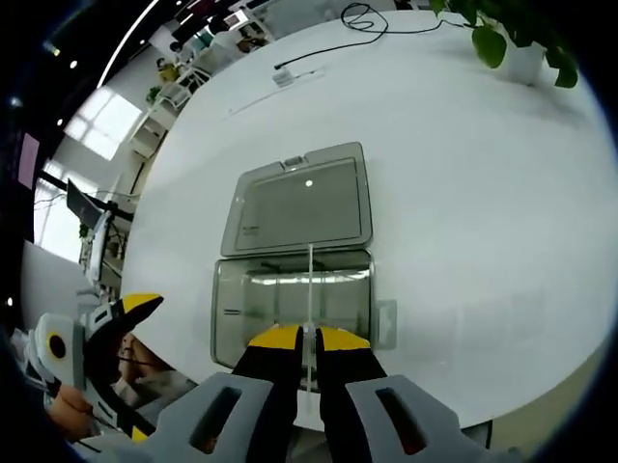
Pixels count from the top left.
> Who's farther from the camera here, point x=415, y=183 or point x=305, y=167?
point x=305, y=167
> Estimate the camera's range to the box seen at x=219, y=304. Give it in millimeters. Digits only.
198
> I'm wondering how far the box seen at x=219, y=304 is from point x=415, y=183. Give it in millimeters. Digits only.
247
> From where this photo was taken, how far away is point x=396, y=358 (millimeters)? Digits only.
149
> Give me the range from the camera to point x=255, y=105. Give it in millimeters. Digits only.
384
> At what distance from the camera does point x=229, y=267 appear (millimeters)? Digits only.
214
> Camera distance of point x=224, y=278 (millimeters)? Digits only.
209
